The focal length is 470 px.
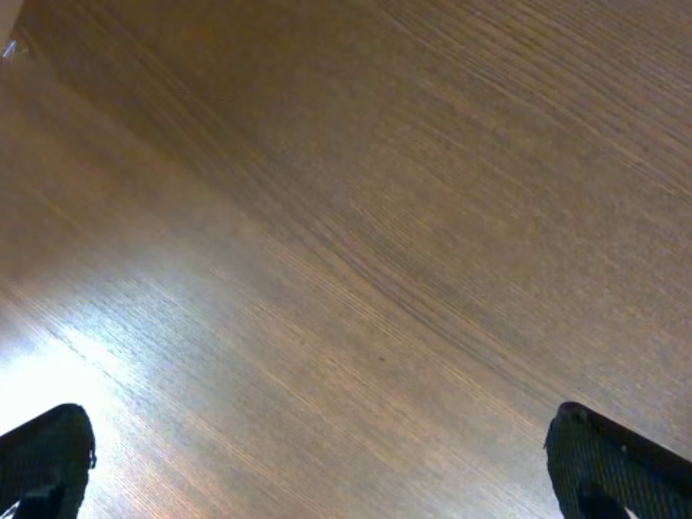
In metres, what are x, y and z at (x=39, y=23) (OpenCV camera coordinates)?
(-0.266, -0.204, 0.391)

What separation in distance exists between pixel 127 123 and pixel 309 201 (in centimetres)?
17.1

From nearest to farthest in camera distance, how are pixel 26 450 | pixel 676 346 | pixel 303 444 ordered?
pixel 26 450, pixel 676 346, pixel 303 444

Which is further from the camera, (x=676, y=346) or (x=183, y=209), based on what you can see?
(x=183, y=209)

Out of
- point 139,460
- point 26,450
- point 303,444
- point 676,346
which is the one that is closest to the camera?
point 26,450

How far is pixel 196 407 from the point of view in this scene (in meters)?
0.40

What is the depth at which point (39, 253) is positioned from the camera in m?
0.41

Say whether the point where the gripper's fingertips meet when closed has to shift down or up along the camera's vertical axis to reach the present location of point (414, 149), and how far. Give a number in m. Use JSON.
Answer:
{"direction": "up", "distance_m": 0.113}

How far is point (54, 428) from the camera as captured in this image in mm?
80

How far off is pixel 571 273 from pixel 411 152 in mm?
138

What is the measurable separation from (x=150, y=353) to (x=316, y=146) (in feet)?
0.75

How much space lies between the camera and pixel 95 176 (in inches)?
15.52

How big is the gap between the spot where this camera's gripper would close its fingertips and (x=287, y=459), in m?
0.32

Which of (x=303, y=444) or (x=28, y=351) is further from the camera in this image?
(x=28, y=351)

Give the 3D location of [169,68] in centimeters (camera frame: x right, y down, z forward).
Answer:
(-14.3, -15.4, 37.0)

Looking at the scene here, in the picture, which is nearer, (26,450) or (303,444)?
(26,450)

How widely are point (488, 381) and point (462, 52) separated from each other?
0.764ft

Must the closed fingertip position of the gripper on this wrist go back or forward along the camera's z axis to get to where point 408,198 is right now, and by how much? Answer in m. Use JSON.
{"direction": "forward", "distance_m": 0.247}

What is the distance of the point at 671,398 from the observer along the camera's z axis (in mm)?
319

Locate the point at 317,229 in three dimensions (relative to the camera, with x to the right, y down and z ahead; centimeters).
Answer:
(-2.2, -2.3, 35.8)

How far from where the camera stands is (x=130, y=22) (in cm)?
37.4

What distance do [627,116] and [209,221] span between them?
307mm

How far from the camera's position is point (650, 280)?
0.32 m

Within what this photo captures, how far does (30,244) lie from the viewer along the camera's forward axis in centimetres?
41.6

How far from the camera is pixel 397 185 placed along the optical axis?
13.50 inches

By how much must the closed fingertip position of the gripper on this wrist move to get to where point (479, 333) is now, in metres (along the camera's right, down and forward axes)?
(0.100, 0.020, 0.246)

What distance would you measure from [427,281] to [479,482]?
0.510 feet
